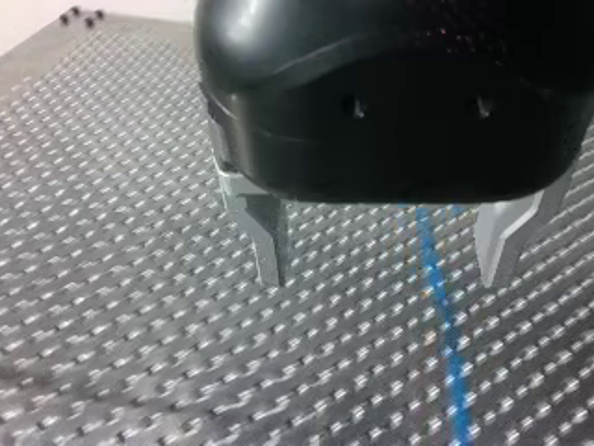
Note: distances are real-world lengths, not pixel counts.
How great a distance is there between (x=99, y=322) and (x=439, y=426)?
0.659ft

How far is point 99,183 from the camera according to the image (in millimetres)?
449

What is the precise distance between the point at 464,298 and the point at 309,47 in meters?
0.313

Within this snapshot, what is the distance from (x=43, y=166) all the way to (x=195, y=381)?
0.249 m

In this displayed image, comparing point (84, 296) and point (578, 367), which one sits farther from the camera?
point (84, 296)

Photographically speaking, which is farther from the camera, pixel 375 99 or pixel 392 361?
pixel 392 361

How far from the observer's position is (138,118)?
20.91 inches

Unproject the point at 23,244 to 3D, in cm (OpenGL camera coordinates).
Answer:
(-18.0, -1.4, -39.0)

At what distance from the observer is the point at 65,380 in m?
0.306

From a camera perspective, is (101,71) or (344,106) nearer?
(344,106)

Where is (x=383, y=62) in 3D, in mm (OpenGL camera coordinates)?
(12, 22, -76)

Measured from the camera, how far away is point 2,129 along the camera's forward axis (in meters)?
0.504

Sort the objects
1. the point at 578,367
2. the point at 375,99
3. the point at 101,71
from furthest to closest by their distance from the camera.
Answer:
the point at 101,71
the point at 578,367
the point at 375,99

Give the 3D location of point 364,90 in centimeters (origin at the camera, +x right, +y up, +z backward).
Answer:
(1.0, 1.9, -8.0)

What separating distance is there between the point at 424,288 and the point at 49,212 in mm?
269

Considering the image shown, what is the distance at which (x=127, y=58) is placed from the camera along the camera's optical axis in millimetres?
635

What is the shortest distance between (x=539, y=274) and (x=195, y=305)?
9.24 inches

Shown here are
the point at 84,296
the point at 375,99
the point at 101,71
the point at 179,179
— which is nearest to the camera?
the point at 375,99

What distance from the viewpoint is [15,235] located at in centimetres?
39.6

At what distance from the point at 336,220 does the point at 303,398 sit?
159mm

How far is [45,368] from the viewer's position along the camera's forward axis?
31.1cm

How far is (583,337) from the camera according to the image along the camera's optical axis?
1.123ft

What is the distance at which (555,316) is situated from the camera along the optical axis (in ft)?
1.157
